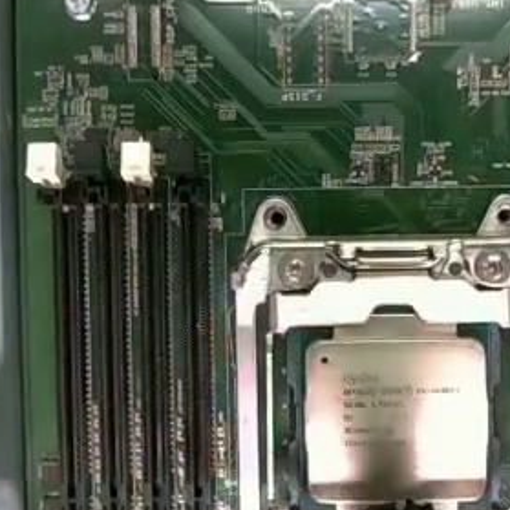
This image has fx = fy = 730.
1. Find the true width of the chip. Round it.
4 cm
2. So how far away from us is the silver cover in this picture? Round it.
17 cm
3. How far off is the chip seen at (395, 425) from the green board seen at (344, 85)? Round it.
8 cm
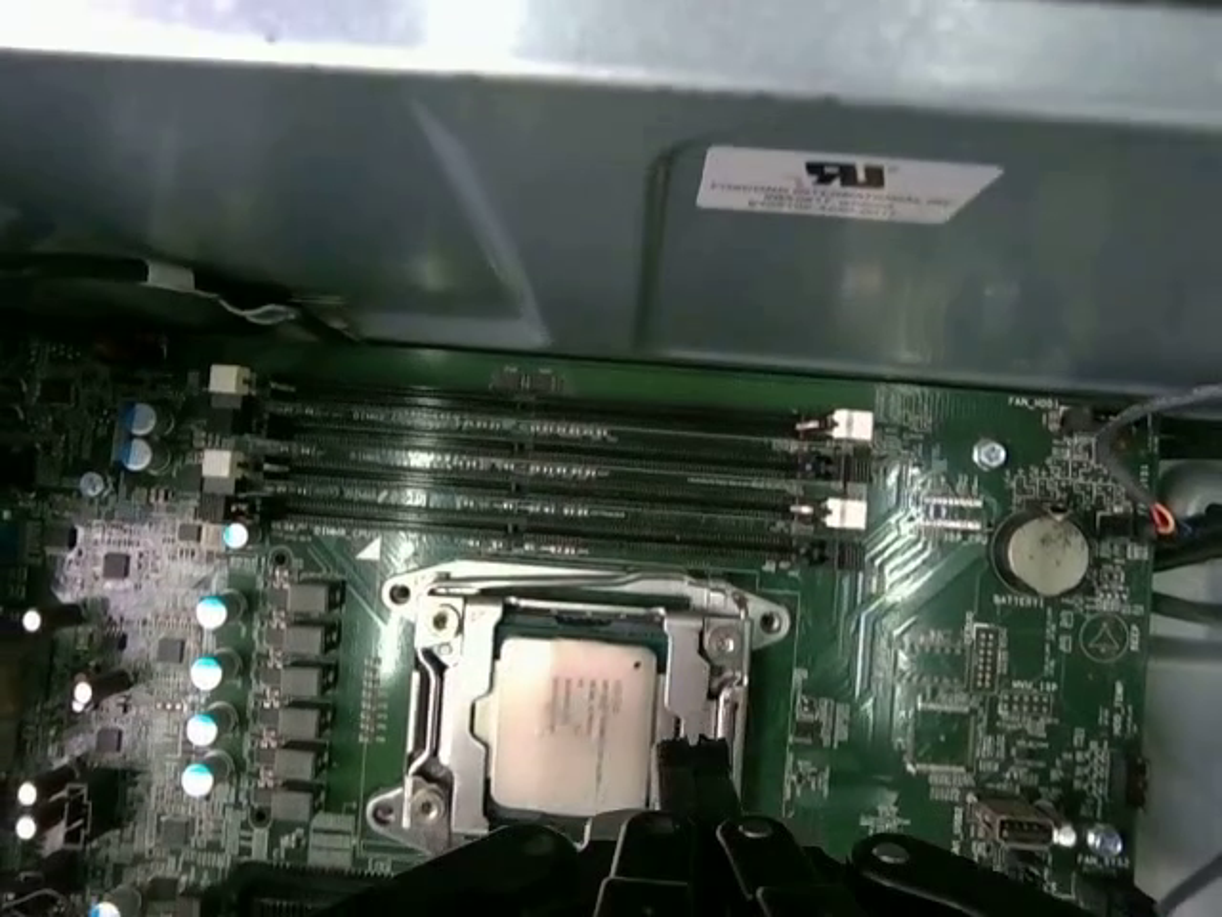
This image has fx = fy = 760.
4. Find the true width of the round silver coin battery. Round it.
2 cm
5. So how far away from us is the round silver coin battery in this picture? Round it.
18 cm
6. How far off is the thin silver metal cpu cover seen at (573, 713) from the round silver coin battery seen at (1047, 553)? Round it.
12 cm
